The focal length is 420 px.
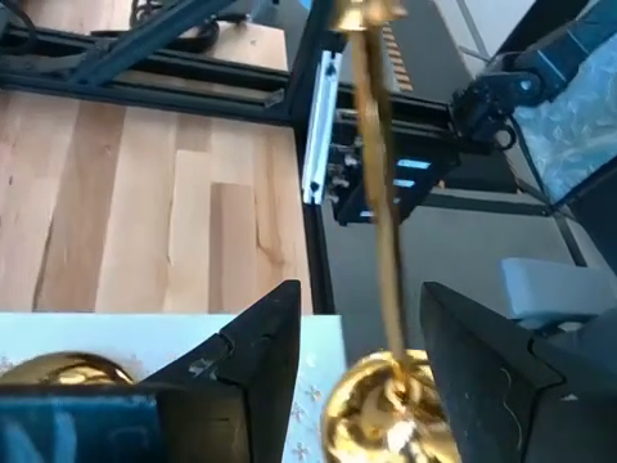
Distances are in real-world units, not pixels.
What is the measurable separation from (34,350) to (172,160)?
284 mm

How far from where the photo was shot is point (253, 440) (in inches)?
2.54

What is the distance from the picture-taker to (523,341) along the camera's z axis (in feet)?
0.229

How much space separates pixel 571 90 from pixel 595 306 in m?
1.665

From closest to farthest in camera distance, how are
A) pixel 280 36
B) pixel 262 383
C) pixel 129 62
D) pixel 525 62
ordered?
pixel 262 383, pixel 129 62, pixel 525 62, pixel 280 36

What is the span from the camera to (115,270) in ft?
1.174

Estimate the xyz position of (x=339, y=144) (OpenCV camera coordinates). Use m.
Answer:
(0.041, -0.111, 0.534)

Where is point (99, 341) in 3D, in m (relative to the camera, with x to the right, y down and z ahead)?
(-0.092, 0.048, 0.185)

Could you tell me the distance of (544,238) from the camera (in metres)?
1.764

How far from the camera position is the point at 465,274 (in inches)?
59.80

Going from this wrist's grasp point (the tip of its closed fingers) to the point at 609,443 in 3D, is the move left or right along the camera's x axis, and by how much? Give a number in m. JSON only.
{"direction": "right", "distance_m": 0.018}

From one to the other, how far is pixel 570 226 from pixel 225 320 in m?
2.073

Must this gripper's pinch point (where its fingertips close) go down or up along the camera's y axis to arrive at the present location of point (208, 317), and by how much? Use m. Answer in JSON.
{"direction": "down", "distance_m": 0.022}

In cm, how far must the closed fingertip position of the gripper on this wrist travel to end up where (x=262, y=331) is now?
3.9

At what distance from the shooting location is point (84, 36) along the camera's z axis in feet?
1.374

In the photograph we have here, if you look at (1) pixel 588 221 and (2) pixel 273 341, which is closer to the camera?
(2) pixel 273 341

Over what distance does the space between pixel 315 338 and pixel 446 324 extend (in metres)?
0.135

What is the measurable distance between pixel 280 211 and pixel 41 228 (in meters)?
0.213

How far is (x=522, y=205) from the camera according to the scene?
1.833 m

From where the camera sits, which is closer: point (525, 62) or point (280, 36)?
point (525, 62)

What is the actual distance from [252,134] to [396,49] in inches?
69.76

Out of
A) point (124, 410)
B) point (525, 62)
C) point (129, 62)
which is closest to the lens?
point (124, 410)

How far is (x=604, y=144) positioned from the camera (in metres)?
1.760

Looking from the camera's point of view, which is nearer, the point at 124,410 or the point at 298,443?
the point at 124,410

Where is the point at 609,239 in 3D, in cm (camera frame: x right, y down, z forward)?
(132.8, 3.6, 176.7)

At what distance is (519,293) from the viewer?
2.081ft

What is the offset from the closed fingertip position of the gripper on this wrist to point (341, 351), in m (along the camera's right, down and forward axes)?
(0.003, 0.042, 0.104)
